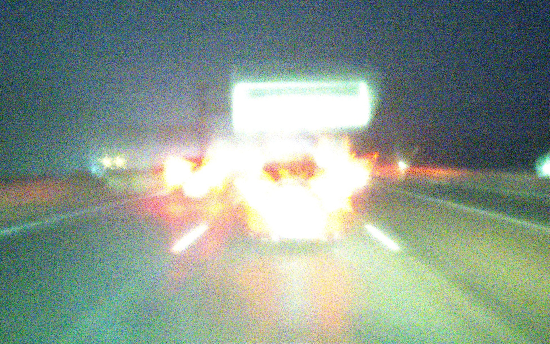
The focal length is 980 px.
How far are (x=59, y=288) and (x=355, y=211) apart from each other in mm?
5254

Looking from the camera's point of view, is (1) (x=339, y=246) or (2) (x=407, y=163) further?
(2) (x=407, y=163)

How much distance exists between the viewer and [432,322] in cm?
937

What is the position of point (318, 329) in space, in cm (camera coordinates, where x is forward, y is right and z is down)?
(886, 41, 145)

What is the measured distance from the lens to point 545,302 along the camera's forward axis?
425 inches

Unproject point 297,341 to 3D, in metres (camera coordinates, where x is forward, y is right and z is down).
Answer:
(8.31, 0.21, 1.45)

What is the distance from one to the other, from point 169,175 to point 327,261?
61.1 feet

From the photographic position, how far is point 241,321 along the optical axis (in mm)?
9148

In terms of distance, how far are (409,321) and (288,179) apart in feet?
19.5

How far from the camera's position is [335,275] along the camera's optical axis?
1485 centimetres

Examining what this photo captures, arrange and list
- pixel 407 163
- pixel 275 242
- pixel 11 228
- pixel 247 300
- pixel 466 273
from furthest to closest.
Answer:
pixel 407 163 > pixel 11 228 > pixel 275 242 > pixel 466 273 > pixel 247 300

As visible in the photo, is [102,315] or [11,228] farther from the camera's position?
[11,228]

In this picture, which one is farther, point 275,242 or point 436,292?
point 275,242

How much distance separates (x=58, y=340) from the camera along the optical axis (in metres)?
8.19

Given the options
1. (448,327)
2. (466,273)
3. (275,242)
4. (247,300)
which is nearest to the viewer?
(448,327)

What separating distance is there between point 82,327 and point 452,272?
5.87 metres

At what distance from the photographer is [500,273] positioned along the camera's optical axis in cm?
1377

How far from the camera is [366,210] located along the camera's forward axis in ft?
49.3

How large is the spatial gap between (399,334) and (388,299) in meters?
2.23

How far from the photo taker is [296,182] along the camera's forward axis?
14972 mm

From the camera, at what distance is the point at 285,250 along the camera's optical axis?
1497 cm

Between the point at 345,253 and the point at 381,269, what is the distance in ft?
5.86

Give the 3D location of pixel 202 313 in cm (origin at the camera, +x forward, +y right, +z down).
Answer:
(973, -70, 143)
